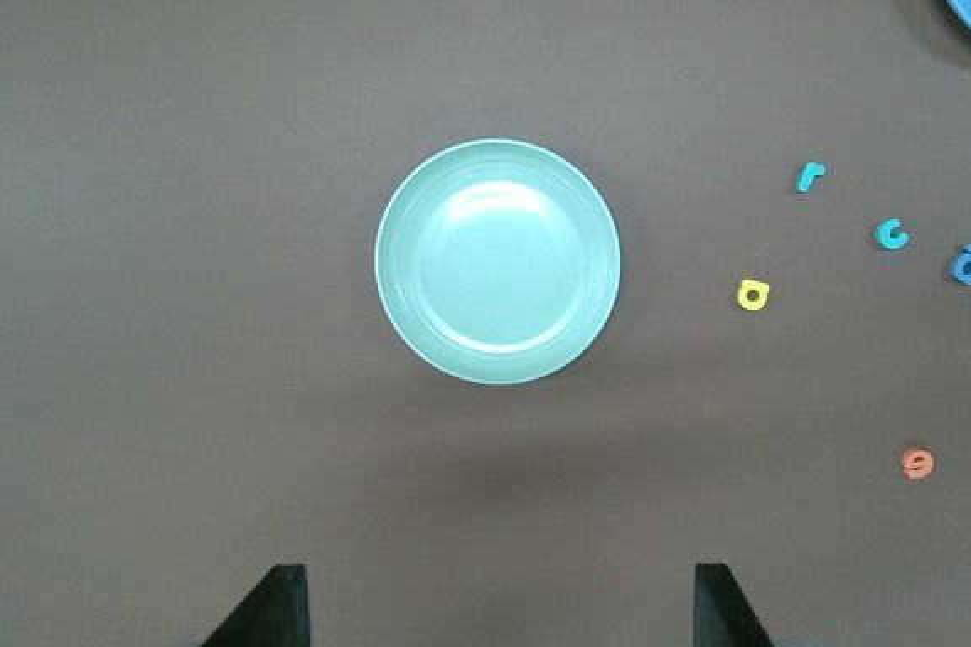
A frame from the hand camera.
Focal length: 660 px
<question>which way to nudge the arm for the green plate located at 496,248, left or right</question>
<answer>left</answer>
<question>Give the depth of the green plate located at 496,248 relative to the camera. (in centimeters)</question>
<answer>54.4 cm</answer>
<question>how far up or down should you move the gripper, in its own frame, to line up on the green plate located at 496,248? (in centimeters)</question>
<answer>up: 9.7 cm</answer>
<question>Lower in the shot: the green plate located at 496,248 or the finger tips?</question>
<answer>the finger tips</answer>
